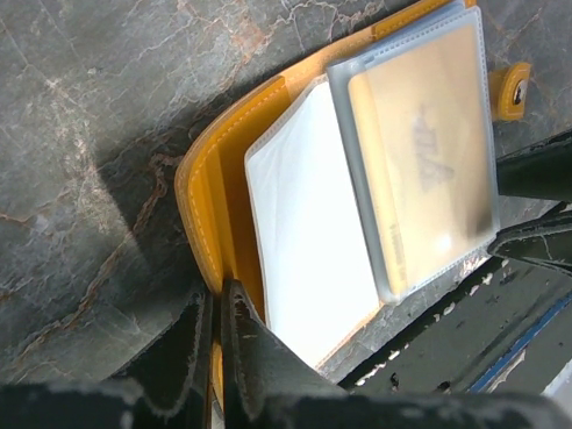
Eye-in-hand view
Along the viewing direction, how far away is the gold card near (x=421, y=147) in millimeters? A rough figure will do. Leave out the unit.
182
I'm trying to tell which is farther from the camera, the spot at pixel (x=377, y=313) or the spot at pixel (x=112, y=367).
spot at pixel (x=377, y=313)
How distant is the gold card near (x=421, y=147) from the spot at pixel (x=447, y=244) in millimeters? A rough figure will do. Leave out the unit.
43
